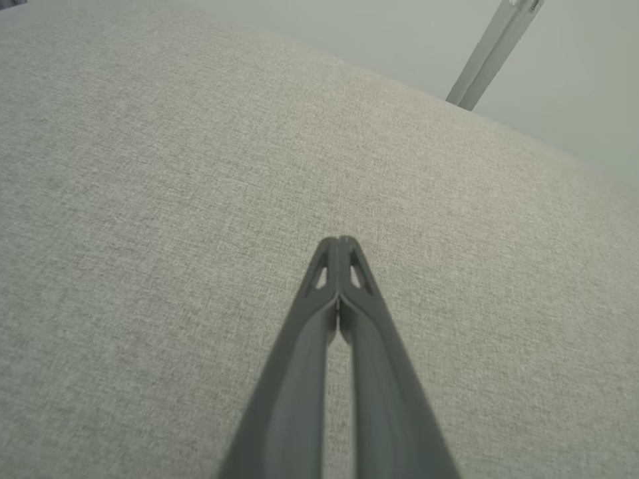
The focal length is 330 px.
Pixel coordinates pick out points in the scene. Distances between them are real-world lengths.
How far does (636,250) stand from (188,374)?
36.2 centimetres

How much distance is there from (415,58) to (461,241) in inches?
22.36

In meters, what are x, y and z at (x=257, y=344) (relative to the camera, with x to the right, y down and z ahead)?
(-0.026, 0.045, 0.141)

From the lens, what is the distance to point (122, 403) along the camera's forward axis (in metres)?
0.119

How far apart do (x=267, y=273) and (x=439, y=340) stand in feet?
0.304

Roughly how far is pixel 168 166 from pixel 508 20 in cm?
68.1

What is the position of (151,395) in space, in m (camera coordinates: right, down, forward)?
(-0.063, 0.058, 0.123)

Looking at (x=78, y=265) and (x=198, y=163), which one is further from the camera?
(x=198, y=163)

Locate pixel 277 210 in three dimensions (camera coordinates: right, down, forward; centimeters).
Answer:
(-2.4, -1.6, 18.4)

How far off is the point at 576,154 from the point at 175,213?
2.909ft

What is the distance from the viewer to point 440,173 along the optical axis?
9.95 inches

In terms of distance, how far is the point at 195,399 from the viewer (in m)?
0.126

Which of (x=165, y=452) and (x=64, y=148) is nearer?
(x=165, y=452)

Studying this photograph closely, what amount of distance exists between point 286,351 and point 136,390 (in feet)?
0.299

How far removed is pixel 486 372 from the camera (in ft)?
0.529

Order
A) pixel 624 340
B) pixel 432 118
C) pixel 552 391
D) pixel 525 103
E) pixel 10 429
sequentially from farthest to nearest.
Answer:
1. pixel 525 103
2. pixel 432 118
3. pixel 624 340
4. pixel 552 391
5. pixel 10 429

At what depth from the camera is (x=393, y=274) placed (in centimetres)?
17.9

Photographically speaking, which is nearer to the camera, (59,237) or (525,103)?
(59,237)

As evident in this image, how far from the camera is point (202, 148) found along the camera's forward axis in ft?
0.649

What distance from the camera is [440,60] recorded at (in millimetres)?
628

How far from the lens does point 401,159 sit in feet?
0.820

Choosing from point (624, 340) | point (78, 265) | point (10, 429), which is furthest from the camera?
point (624, 340)

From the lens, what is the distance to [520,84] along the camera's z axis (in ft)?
2.106
